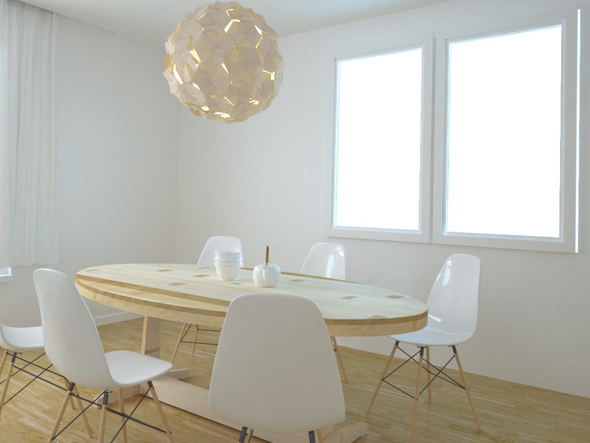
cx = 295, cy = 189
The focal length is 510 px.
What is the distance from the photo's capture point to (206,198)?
5206 mm

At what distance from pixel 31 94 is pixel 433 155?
3.22 meters

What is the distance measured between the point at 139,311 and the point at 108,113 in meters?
3.00

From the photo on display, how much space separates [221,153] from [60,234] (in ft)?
5.42

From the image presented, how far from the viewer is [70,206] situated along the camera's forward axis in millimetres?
4462

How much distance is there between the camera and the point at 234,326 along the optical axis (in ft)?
4.97

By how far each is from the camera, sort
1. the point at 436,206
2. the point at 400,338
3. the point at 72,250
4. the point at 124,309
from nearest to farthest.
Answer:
the point at 124,309 → the point at 400,338 → the point at 436,206 → the point at 72,250

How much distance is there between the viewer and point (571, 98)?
3270 millimetres

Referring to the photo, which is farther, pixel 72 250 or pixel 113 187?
pixel 113 187

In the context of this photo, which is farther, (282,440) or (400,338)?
(400,338)

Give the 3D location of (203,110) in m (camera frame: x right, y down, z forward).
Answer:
(-0.47, -0.41, 2.63)

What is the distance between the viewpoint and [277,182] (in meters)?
4.68

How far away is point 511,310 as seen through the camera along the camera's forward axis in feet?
11.4

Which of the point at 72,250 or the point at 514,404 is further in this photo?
the point at 72,250

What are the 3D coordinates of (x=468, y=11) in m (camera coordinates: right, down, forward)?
(1.27, -1.30, 3.72)

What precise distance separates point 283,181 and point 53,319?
9.58 ft

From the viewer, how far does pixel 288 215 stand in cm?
460

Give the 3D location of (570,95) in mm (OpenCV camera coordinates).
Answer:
(1766, -602, 3274)

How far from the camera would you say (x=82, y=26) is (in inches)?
179

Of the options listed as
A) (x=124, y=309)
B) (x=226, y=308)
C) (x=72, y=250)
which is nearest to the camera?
(x=226, y=308)

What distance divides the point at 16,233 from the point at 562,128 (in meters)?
4.06

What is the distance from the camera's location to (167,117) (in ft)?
17.5

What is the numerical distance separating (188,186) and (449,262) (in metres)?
3.14
